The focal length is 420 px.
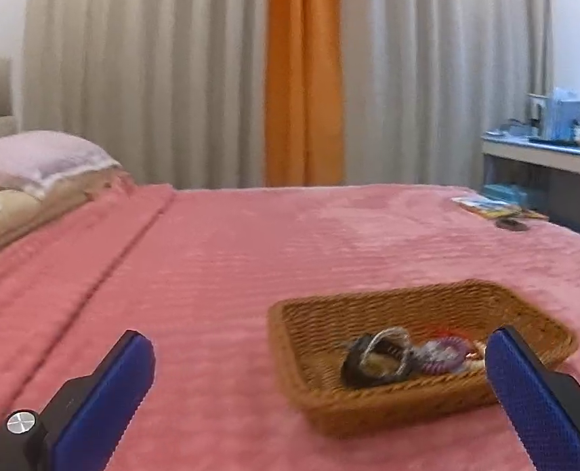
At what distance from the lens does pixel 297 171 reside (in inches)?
84.67

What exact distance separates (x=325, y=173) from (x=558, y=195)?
1392 mm

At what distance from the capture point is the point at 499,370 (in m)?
0.100

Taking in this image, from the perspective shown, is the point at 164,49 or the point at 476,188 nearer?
the point at 164,49

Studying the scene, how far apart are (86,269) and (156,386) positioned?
0.367m

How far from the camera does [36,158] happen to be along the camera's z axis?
0.912 meters

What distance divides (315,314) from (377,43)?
2.001 metres

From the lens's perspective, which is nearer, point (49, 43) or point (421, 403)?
point (421, 403)

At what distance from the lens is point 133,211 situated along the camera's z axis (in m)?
1.132

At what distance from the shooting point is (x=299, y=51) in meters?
2.002

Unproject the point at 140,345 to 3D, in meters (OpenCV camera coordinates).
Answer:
(-0.041, 0.030, 0.106)

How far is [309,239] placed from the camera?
89.6cm

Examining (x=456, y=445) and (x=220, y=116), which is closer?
(x=456, y=445)

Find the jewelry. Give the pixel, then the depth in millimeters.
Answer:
[403, 356], 382 millimeters

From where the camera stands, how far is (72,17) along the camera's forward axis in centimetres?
183.0

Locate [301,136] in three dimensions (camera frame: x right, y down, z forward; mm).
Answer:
(58, -509, 2113)

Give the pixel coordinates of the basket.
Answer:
(389, 413)

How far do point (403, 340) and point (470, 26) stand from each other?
7.711 feet

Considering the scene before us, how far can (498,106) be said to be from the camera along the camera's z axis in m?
2.198
